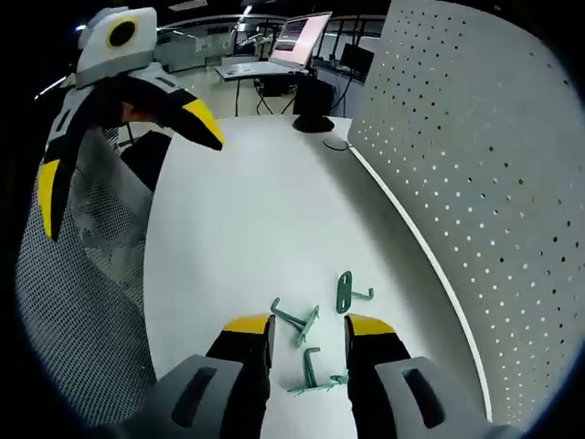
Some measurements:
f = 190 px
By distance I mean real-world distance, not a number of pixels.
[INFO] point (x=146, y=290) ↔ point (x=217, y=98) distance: 3.527m
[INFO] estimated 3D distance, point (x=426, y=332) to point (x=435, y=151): 0.235m
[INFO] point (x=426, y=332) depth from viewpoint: 0.173m
